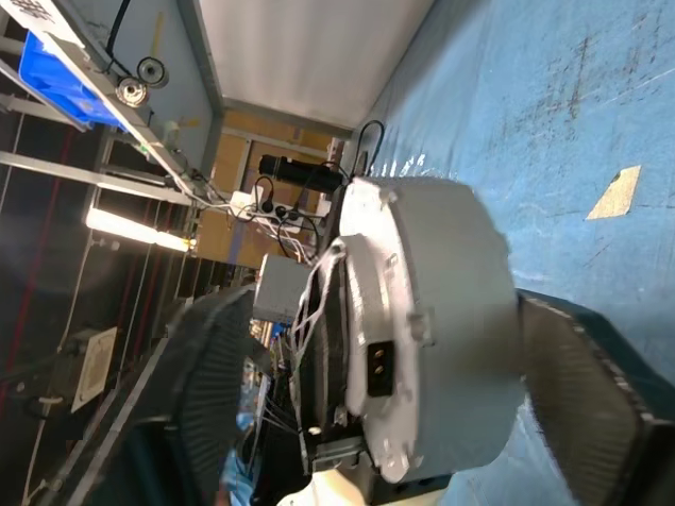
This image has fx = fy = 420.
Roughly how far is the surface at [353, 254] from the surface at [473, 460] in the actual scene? 0.057 meters
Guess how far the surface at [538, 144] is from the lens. 0.292 meters
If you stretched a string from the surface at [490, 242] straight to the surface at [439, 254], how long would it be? 0.013 meters
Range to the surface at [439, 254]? 0.093 meters
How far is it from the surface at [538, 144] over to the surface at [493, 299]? 0.243 meters
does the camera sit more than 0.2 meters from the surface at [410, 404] no
